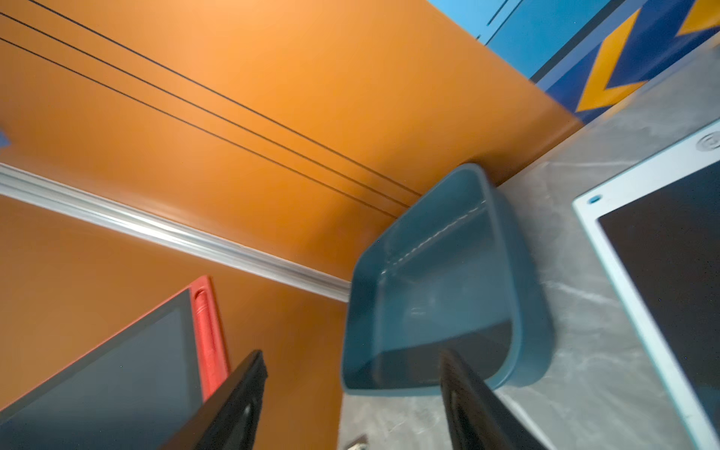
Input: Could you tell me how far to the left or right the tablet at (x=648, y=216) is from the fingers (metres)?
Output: The horizontal offset in the image from the tool tip to the tablet at (x=648, y=216) is 0.246 m to the right.
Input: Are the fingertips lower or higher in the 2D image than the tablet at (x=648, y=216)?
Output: In the 2D image, the fingertips appear lower than the tablet at (x=648, y=216).
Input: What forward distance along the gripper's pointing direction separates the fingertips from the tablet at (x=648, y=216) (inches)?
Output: The forward offset of the tablet at (x=648, y=216) from the gripper's fingertips along the tool axis is 5.1 in.
